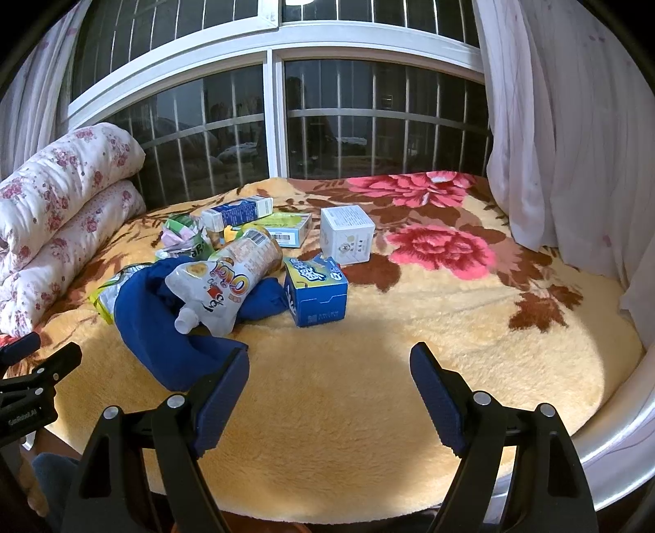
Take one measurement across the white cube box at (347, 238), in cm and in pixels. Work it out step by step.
Real size ≈ 8.6 cm
Edges: (347, 206), (347, 265)
Size in pixels = 265 - 206 = 59 px
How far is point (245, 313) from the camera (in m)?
0.240
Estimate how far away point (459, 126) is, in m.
0.652
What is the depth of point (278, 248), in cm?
30.6
